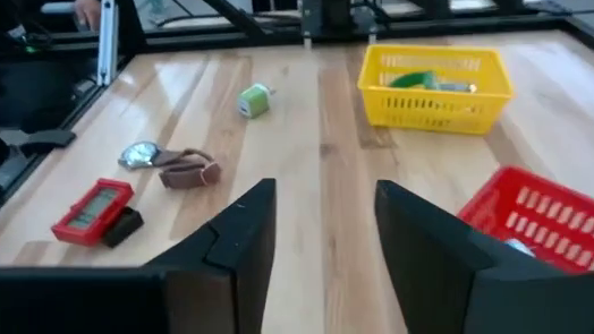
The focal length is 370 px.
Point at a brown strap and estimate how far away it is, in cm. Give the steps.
Location: (186, 173)
Edges: (160, 172), (217, 164)
Size in pixels = sqrt((217 - 160)^2 + (172 - 164)^2) = 58 px
Physical size ≈ 5.6 cm
Depth = focal length * physical size / size in pixels = 370 * 5.6 / 58 = 35.7 cm
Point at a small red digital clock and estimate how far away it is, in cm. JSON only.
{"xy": [81, 228], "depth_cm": 30.1}
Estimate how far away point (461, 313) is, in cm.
6.1
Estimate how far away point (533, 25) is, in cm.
60.3
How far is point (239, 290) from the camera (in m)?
0.064
